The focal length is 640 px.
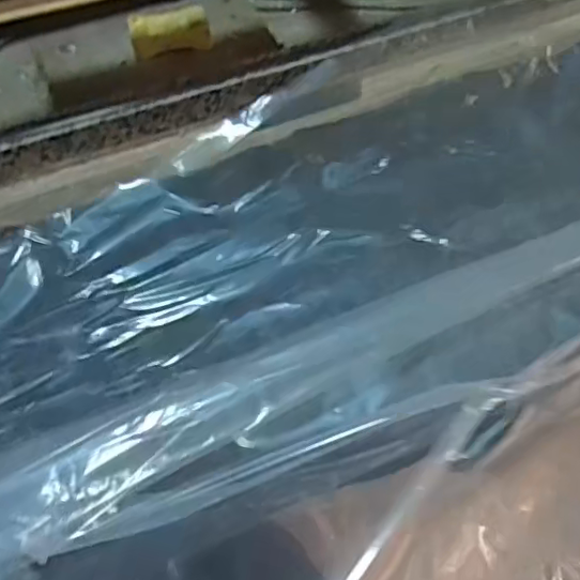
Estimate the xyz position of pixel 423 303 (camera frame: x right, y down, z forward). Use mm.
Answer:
(70, 7, 339)

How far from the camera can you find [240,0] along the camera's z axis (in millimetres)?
435

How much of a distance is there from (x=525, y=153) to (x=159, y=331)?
0.805 feet

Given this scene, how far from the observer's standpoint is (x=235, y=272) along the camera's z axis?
1.129 feet

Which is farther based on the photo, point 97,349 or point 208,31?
point 208,31

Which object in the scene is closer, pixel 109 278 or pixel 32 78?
pixel 109 278

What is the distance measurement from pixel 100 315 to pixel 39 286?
36 millimetres

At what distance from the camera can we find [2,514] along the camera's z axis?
0.262m

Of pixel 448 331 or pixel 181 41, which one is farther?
pixel 181 41

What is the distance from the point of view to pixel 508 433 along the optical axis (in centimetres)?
28.6

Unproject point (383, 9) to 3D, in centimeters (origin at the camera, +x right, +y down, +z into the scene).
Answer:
(6.8, -20.5, 46.8)

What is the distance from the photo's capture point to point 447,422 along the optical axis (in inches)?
10.89

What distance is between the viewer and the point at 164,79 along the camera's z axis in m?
0.392

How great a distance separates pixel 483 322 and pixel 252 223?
0.135 m

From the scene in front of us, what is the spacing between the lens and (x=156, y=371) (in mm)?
317

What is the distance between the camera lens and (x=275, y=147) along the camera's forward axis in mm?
388

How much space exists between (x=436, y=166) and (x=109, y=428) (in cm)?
23.9

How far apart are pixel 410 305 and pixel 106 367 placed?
0.158 meters

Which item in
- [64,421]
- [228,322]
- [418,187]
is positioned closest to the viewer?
[64,421]

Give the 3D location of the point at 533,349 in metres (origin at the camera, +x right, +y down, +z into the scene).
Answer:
(0.124, 0.030, 0.328)

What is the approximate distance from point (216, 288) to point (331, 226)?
0.074 metres

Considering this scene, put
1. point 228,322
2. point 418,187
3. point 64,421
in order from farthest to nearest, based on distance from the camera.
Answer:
1. point 418,187
2. point 228,322
3. point 64,421

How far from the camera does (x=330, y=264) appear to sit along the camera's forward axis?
1.140 ft
